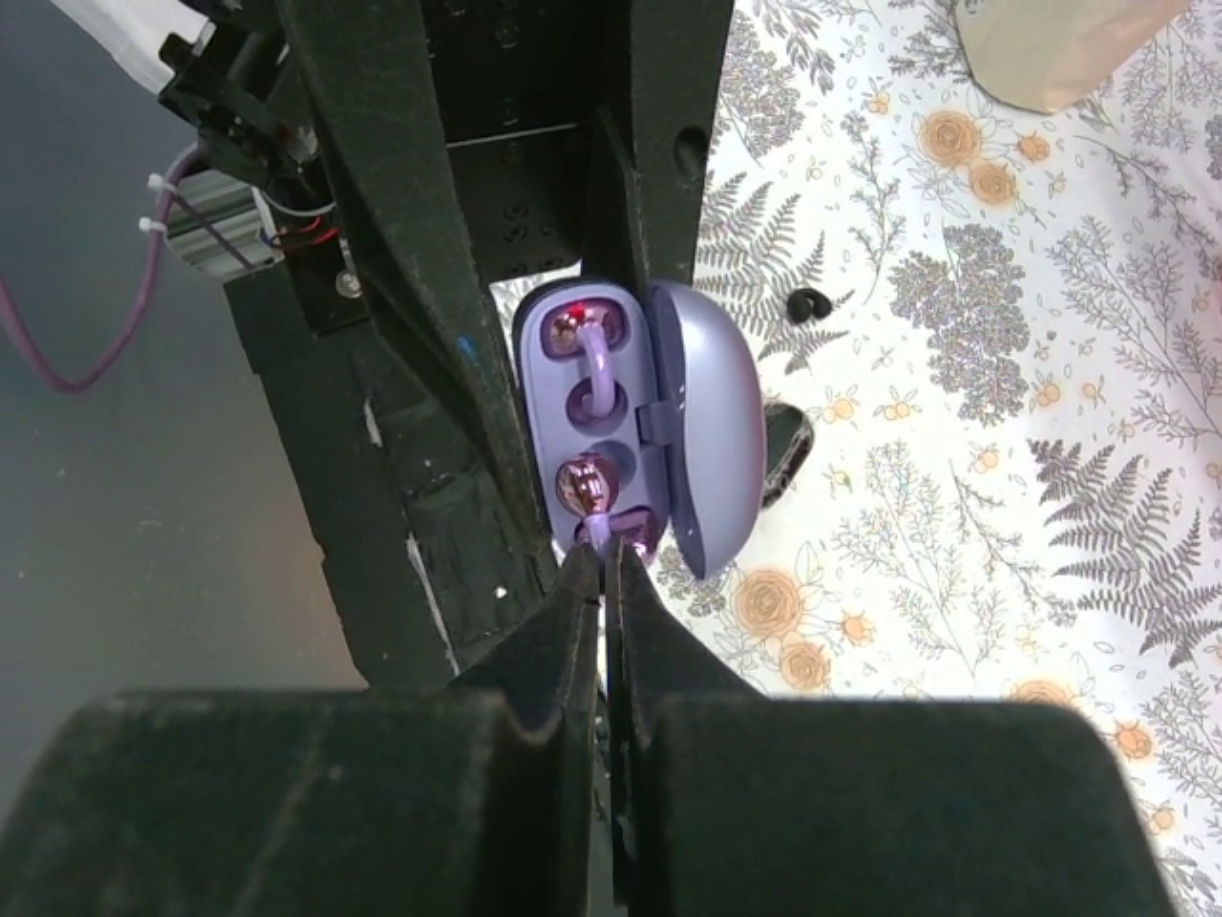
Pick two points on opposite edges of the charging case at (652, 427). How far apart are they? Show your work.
Real size: about 4.7 cm
Edges: (529, 427), (762, 427)
Size in pixels = 762 - 529 = 233 px
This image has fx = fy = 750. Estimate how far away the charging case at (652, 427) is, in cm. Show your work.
Distance = focal length * real size / size in pixels = 750 * 4.7 / 233 = 15.1 cm
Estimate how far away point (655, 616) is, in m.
0.104
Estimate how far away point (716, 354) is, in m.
0.138
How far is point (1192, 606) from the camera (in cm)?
44.7
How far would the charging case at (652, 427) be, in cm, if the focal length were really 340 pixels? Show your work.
Distance = focal length * real size / size in pixels = 340 * 4.7 / 233 = 6.9 cm
